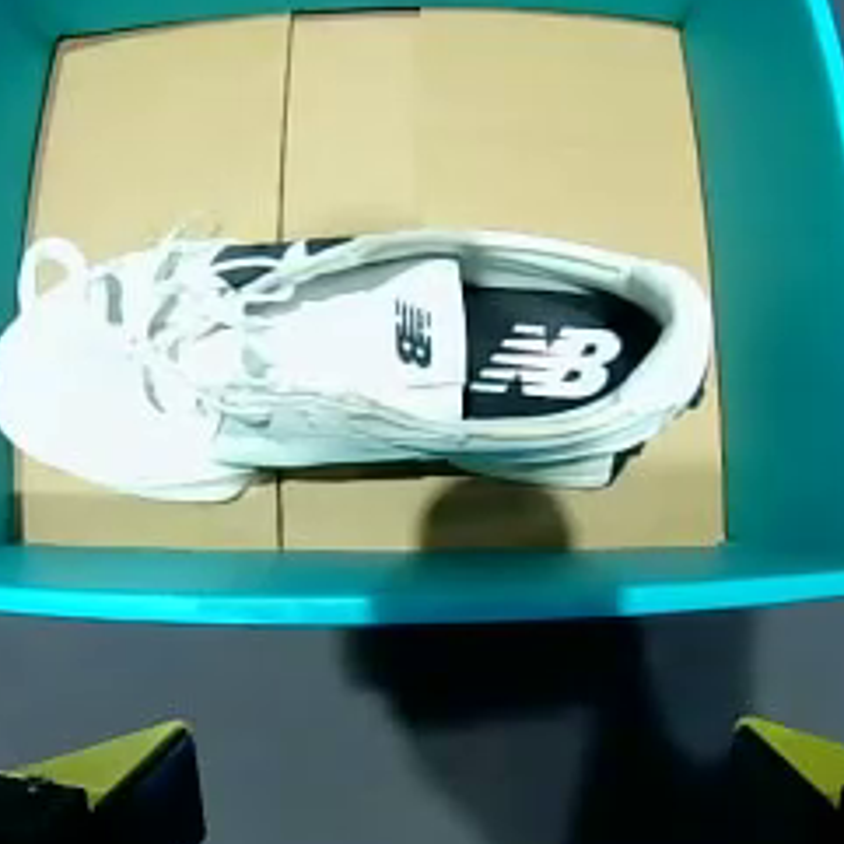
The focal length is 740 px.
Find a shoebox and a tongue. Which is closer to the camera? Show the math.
Shoebox: at (327, 29), depth ~ 33.8 cm
Tongue: at (372, 330), depth ~ 24.0 cm
Depths: 24.0 < 33.8
Closer to the camera: tongue
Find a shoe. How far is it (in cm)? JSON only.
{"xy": [180, 365], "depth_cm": 23.8}
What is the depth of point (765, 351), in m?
0.297
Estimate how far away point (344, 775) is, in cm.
33.7
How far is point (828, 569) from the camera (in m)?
0.218
